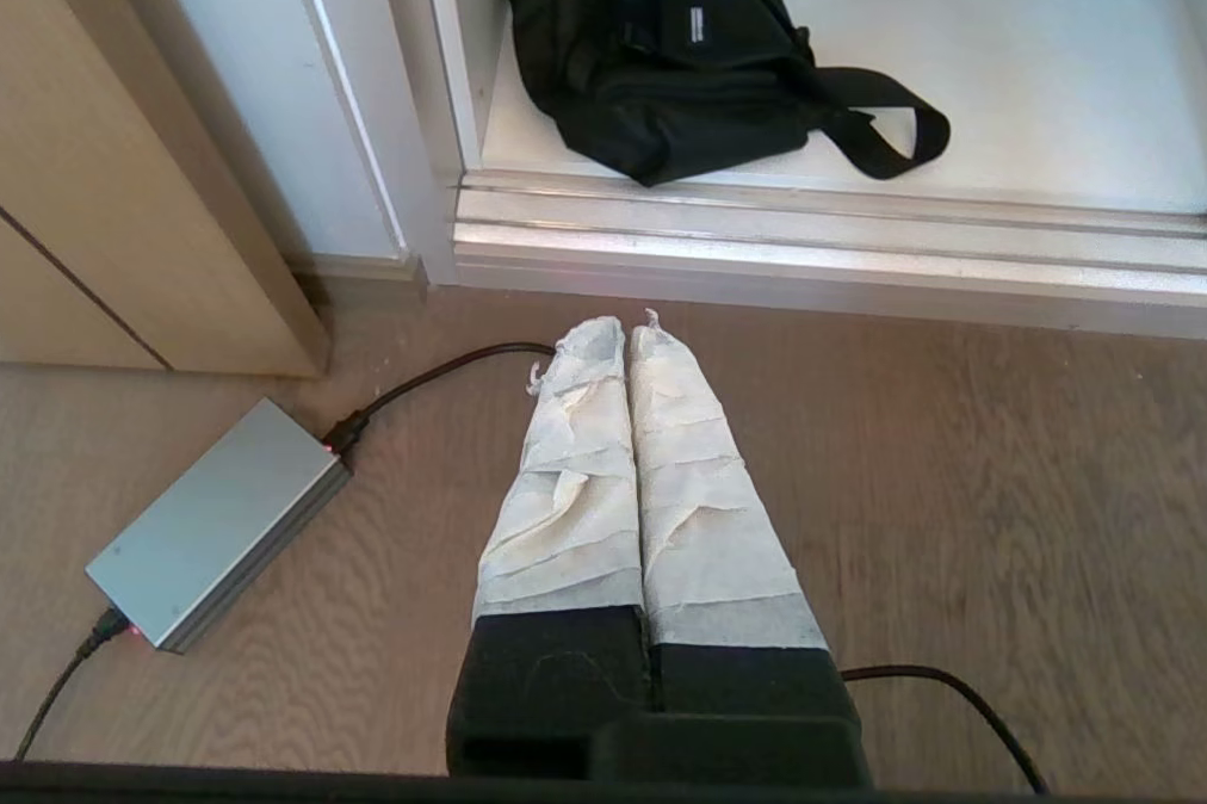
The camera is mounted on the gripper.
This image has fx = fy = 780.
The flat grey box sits 685 millimeters from the camera.
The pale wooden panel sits 506 millimeters from the camera.
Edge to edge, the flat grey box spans 113 millimeters.
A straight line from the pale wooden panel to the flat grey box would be 317 millimeters long.
